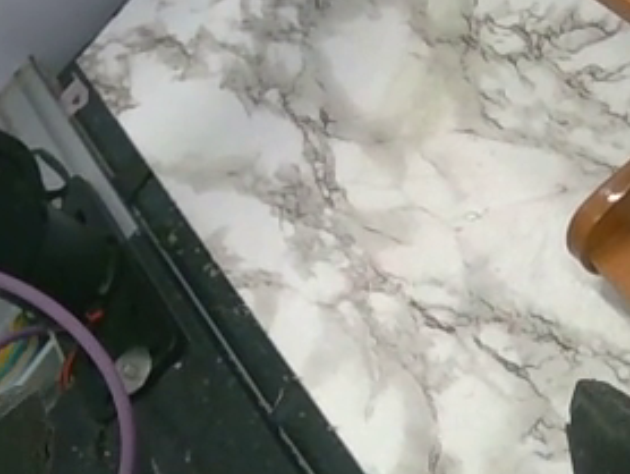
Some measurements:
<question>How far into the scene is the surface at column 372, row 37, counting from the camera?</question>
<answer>Estimated at 522 millimetres.</answer>
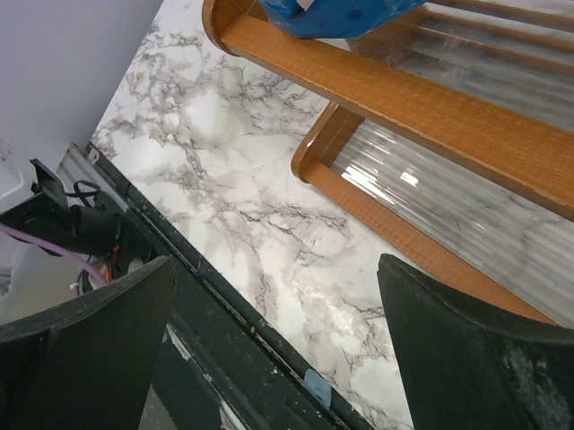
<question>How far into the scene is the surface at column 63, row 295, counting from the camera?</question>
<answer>Estimated at 550 millimetres.</answer>
